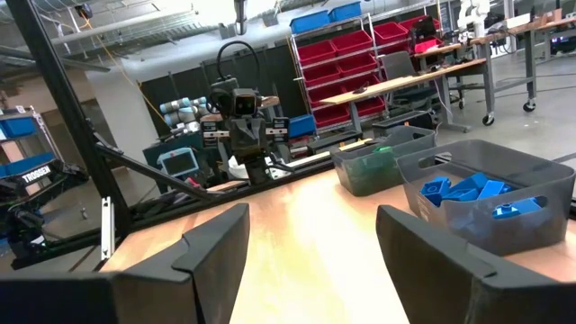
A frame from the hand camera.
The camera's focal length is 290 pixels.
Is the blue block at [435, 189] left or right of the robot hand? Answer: Right.
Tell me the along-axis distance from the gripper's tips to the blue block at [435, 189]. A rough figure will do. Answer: 31 centimeters.
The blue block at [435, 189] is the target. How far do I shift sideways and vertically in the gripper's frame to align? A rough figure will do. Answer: 21 centimeters to the right, then 14 centimeters down.
